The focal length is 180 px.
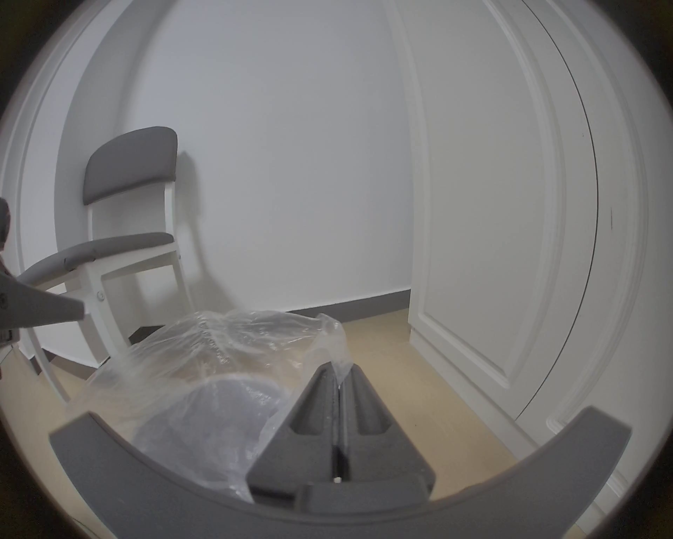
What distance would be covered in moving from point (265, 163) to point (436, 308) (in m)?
0.651

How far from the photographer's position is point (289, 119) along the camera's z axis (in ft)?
1.569

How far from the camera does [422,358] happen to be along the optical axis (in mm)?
491

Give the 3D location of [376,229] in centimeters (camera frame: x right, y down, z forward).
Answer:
(14.7, -14.9, 65.3)

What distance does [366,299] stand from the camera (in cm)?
72.0

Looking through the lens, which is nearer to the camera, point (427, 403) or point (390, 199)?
point (427, 403)

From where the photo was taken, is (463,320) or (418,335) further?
(418,335)

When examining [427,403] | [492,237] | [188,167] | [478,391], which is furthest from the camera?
[188,167]

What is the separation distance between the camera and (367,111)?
51.7 centimetres

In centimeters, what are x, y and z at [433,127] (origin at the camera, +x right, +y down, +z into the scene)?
(21.1, -31.0, 30.2)

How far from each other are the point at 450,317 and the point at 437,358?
14.9 centimetres

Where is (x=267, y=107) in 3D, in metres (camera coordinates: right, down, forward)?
(-0.227, -0.534, 0.448)

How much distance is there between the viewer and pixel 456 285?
339 mm

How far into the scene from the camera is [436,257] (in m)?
0.391

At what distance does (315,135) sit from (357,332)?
70.9 centimetres

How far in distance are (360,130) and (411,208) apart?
1.133 ft

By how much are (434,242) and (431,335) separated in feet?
0.795

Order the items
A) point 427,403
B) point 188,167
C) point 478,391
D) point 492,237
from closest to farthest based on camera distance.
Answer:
1. point 492,237
2. point 478,391
3. point 427,403
4. point 188,167

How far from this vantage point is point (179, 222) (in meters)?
0.481

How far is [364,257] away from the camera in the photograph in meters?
0.672

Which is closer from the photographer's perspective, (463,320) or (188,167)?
(463,320)

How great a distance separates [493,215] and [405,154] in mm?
506

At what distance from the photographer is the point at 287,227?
58.1cm
